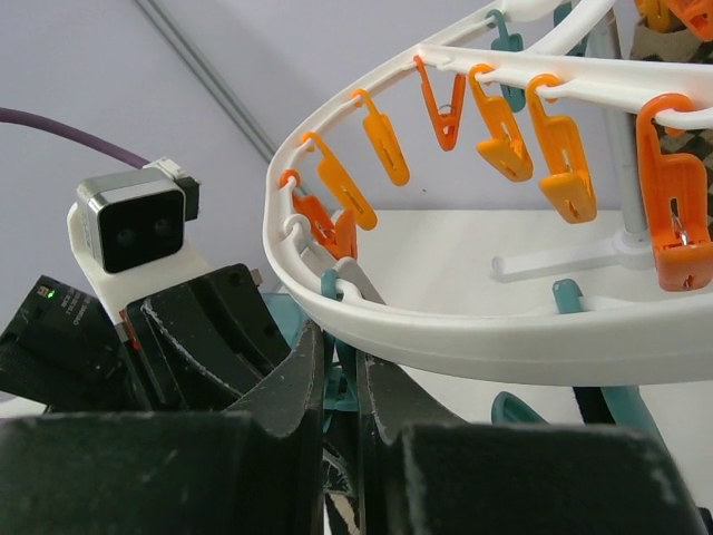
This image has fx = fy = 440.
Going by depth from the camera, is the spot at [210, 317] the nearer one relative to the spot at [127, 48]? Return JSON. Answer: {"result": true}
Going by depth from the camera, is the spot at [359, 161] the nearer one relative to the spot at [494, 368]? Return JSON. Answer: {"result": false}
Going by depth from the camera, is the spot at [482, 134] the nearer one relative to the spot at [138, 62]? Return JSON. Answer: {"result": true}
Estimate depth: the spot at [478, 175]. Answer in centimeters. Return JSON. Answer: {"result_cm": 68.9}
